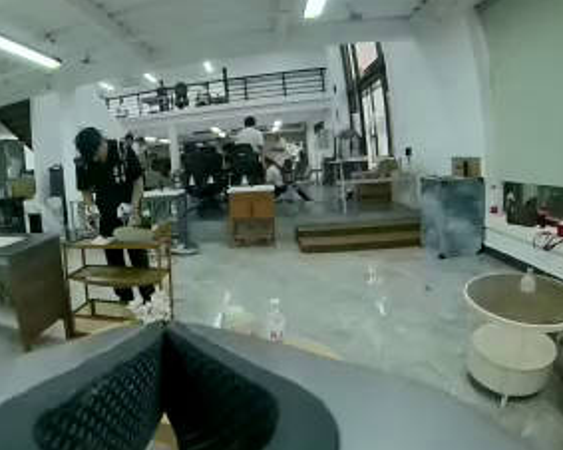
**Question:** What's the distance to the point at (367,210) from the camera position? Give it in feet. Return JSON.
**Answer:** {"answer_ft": 15.1}

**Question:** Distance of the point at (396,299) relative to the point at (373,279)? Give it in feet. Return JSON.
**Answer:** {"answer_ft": 1.4}

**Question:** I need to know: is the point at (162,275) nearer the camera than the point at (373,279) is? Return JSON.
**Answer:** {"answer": true}

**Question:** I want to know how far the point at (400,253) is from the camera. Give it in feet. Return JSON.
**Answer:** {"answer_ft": 11.4}

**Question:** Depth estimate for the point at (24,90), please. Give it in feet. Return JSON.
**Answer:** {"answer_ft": 10.5}

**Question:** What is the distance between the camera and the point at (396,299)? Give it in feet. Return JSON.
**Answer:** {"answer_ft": 8.1}

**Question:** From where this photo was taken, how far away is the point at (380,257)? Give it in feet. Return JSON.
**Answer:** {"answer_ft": 11.2}

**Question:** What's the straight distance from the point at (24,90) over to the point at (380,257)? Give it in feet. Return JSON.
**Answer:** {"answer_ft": 18.2}

